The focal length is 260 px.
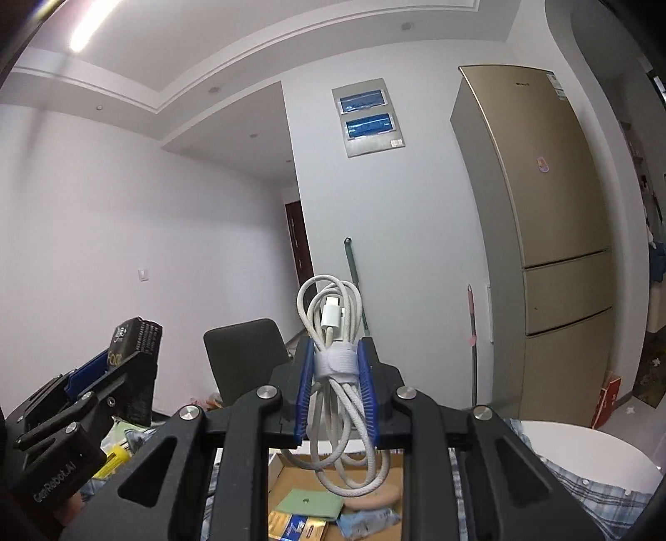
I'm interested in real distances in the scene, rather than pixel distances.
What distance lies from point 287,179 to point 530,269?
3.745m

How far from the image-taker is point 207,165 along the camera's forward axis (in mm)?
2399

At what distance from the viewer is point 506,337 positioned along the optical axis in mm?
963

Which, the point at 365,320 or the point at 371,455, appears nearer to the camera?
the point at 371,455

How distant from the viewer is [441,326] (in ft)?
4.207

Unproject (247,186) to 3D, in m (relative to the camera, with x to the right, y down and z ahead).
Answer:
(-1.138, -1.242, 3.180)

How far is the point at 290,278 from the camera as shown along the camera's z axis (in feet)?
13.493

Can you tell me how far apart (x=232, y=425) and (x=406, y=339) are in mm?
1385

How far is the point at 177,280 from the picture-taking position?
189.2 centimetres

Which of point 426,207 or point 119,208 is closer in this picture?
point 426,207

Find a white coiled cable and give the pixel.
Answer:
(333, 333)

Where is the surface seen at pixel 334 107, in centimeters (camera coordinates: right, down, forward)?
(1.5, -102.6, 130.0)

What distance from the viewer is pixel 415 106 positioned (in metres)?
1.172

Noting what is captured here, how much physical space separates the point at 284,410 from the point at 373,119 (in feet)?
5.022

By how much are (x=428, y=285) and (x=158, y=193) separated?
2.177 metres

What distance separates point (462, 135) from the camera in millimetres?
1015

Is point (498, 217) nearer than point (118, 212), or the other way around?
point (498, 217)

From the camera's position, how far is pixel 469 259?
3.954 feet
